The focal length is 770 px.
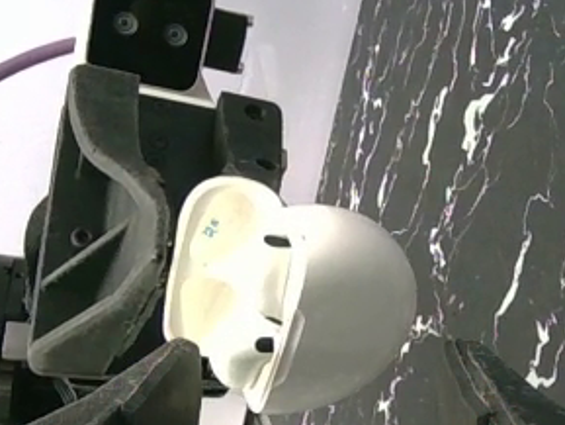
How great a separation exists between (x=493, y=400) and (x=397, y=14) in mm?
530

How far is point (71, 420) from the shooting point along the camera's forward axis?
10.0 cm

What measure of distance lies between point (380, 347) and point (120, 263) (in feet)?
0.252

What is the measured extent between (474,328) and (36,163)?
0.434 m

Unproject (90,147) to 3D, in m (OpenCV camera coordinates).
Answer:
(-0.053, -0.018, 0.221)

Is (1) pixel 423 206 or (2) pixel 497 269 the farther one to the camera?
(1) pixel 423 206

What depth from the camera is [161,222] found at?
6.46 inches

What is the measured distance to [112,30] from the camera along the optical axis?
28.5 cm

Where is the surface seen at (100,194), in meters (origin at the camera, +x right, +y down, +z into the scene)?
(-0.054, -0.005, 0.237)

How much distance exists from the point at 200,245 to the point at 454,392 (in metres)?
0.065

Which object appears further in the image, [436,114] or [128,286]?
[436,114]

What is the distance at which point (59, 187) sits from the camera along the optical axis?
23.9 cm

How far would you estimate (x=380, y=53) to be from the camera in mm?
623

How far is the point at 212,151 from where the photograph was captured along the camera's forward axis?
272mm

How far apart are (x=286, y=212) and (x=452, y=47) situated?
381 mm

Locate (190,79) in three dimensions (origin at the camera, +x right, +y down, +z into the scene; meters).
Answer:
(-0.034, -0.050, 0.298)

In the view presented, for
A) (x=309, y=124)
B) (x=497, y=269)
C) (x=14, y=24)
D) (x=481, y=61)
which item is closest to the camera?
(x=497, y=269)

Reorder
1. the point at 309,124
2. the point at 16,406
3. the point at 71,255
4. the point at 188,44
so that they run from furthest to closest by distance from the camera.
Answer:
the point at 309,124
the point at 16,406
the point at 188,44
the point at 71,255

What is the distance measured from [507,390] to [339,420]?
0.505 metres

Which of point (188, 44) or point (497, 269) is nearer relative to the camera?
point (188, 44)

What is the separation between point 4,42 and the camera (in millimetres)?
663

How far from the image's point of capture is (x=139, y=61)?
0.955ft

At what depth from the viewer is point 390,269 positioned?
0.152 metres
